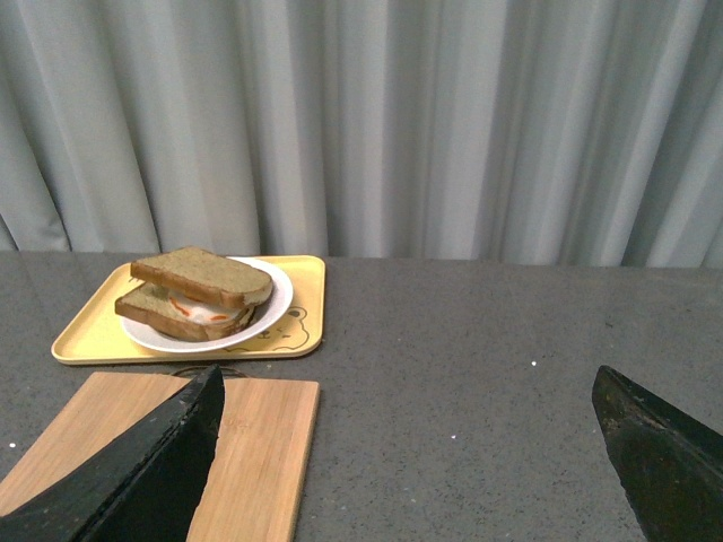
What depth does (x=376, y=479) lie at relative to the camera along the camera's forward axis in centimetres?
38.0

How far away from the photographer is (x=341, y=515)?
1.158 feet

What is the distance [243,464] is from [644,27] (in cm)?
68.0

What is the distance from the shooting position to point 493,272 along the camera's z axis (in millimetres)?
684

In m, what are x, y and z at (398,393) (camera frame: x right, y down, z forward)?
(0.037, 0.121, 0.465)

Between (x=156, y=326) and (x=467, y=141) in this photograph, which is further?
(x=467, y=141)

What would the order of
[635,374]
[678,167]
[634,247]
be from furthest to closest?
[634,247] > [678,167] > [635,374]

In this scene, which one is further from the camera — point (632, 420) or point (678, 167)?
point (678, 167)

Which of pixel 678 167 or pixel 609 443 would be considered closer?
pixel 609 443

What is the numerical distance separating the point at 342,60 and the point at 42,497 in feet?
2.08

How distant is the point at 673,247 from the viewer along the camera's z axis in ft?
2.23

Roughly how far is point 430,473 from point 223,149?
0.51m

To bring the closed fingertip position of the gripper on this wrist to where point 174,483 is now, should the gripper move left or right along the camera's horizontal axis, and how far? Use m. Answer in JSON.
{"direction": "left", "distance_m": 0.041}

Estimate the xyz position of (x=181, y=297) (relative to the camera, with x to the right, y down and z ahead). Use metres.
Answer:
(-0.209, 0.024, 0.518)

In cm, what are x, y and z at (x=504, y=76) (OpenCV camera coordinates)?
(18.9, -26.6, 59.3)

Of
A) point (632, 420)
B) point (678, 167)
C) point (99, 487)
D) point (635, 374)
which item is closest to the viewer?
point (99, 487)

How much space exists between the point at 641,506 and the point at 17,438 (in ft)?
1.68

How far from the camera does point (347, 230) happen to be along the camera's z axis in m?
0.73

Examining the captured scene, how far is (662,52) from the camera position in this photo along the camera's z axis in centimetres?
55.4

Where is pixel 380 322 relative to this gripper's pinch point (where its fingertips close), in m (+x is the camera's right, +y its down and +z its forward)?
(0.015, 0.036, 0.471)

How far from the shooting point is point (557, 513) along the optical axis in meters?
0.35

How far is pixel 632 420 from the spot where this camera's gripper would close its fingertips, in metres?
0.05

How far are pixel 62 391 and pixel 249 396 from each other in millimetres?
211

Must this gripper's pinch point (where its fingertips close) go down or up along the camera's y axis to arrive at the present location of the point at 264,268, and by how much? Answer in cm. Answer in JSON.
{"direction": "up", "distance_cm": 3.4}

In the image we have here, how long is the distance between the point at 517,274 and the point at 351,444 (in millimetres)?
396

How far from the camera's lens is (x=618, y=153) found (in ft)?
2.08

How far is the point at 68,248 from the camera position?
74.9 centimetres
